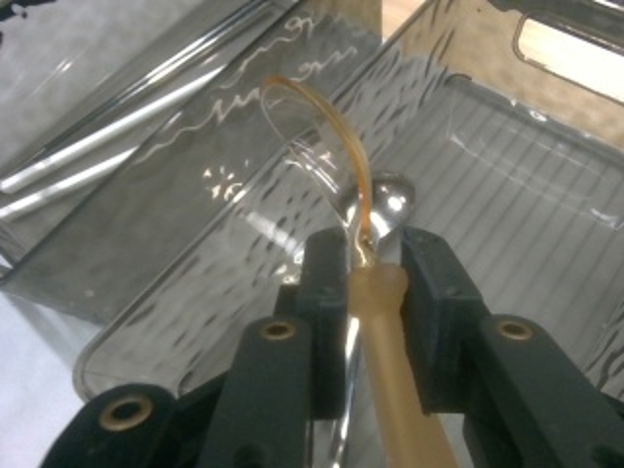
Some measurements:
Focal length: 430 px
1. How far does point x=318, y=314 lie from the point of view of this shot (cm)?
7.4 cm.
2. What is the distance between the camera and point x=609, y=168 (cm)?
23.1 cm.
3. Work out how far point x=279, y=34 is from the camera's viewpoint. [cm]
20.8 cm.
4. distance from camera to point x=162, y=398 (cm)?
6.0 cm.
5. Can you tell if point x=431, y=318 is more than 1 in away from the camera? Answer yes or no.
Yes.
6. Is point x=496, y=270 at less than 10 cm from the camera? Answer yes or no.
No.
